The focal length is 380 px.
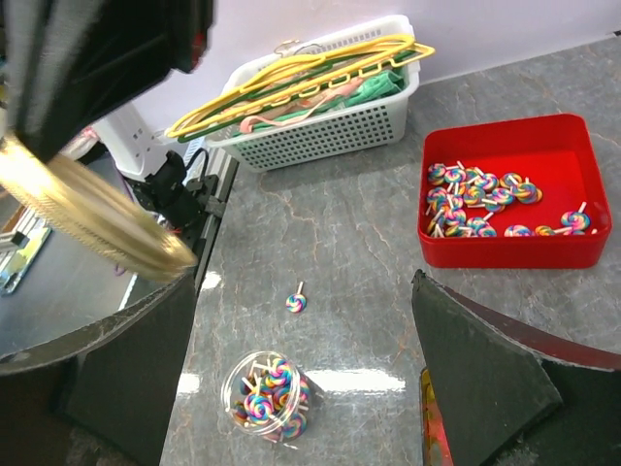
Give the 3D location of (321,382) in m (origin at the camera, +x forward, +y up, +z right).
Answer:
(0.427, -0.168, 0.015)

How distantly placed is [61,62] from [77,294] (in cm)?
64.6

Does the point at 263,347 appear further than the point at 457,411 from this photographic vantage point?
Yes

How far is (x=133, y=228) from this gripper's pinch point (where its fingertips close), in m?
0.066

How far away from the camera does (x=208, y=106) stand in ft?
2.137

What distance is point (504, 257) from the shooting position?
0.412 metres

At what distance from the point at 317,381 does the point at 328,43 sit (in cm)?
59.0

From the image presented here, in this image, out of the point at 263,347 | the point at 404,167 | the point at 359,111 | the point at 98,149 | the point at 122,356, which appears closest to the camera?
the point at 122,356

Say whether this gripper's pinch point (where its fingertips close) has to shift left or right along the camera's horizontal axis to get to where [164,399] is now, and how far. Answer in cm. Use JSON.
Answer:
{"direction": "left", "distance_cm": 4.3}

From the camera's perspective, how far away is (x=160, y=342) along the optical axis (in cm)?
11.3

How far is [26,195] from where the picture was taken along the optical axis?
0.120 meters

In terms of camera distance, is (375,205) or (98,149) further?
(98,149)

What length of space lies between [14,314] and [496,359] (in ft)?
2.855

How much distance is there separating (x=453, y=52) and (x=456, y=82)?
0.098 m

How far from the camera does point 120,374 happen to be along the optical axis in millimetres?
90

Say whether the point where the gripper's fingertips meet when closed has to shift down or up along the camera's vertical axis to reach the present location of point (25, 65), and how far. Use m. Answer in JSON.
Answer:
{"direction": "up", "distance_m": 0.083}

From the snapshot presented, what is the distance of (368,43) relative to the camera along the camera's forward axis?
1.935 feet

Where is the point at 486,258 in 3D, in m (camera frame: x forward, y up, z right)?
(0.421, -0.028, 0.198)

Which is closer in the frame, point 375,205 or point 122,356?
point 122,356

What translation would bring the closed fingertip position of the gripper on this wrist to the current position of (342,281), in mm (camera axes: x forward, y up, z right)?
(348, -41, 45)

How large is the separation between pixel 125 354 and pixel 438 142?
510 mm

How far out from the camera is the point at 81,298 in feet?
2.179

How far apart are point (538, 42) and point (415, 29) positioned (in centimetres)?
22.0

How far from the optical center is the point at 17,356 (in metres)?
0.077

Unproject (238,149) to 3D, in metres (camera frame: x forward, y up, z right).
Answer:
(0.617, 0.138, -0.115)

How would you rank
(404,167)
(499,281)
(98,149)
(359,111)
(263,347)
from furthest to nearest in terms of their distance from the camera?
(98,149), (404,167), (359,111), (263,347), (499,281)

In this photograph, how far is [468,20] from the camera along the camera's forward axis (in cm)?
66.0
